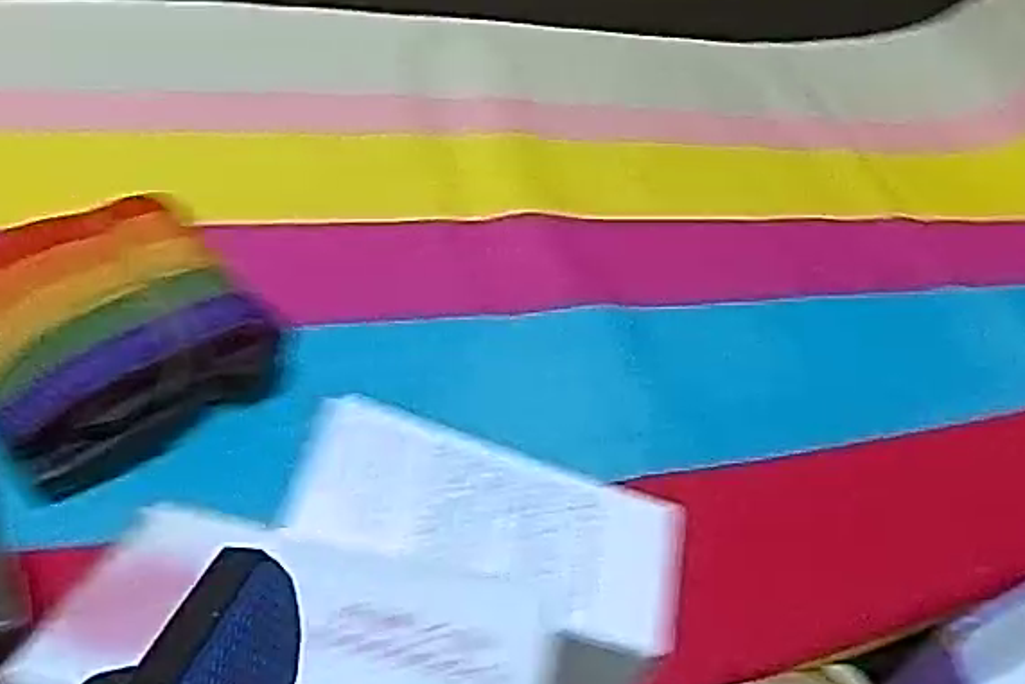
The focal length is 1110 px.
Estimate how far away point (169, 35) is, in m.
0.370
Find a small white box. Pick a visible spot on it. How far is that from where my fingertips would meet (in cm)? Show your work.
Where the fingertips would meet: pixel (659, 545), depth: about 13.1 cm
Small white box: pixel (377, 482), depth: about 22.6 cm
Ahead = object depth - fingertip depth = 22.6 - 13.1 = 9.5 cm
Right of the fingertips: about -6.0 cm
Down from the fingertips: about 1.3 cm
Distance = sqrt(ahead^2 + right^2 + down^2) = sqrt(9.5^2 + (-6.0)^2 + 1.3^2) = 11.3 cm
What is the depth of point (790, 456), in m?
0.333
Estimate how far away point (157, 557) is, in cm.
19.0
